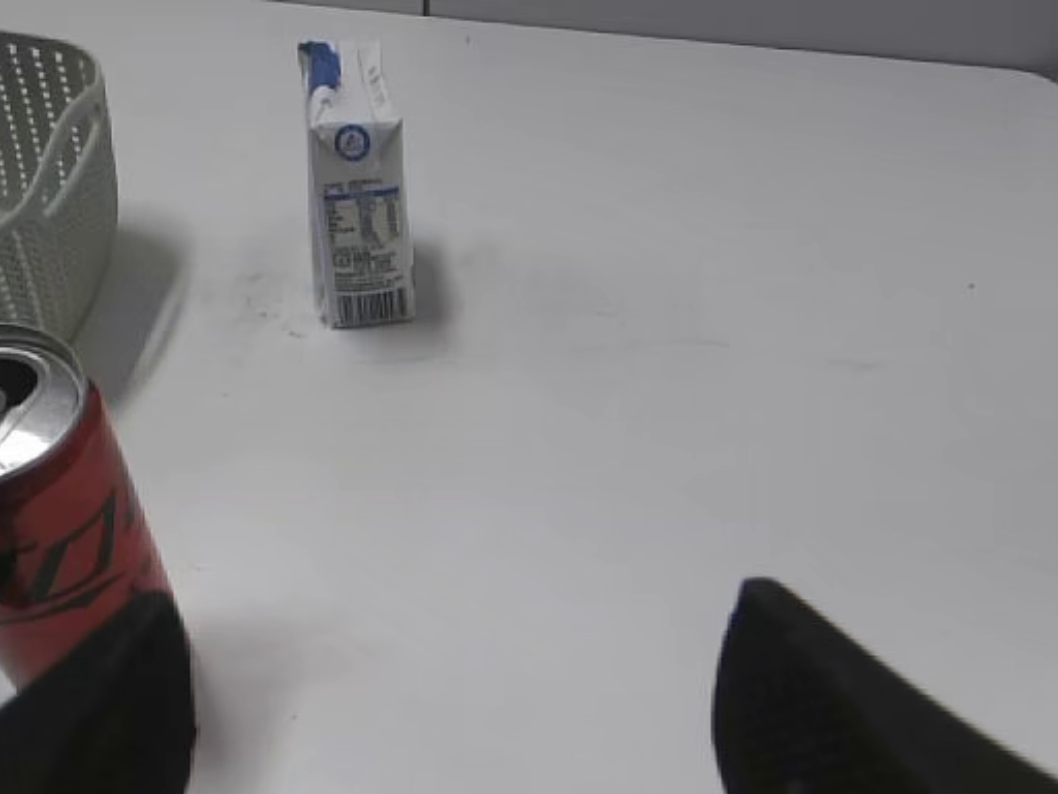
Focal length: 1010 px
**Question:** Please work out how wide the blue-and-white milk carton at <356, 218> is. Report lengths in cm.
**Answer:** 4

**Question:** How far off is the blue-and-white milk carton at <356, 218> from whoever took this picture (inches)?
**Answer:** 17

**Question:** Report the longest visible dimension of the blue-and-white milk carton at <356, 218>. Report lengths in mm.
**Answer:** 124

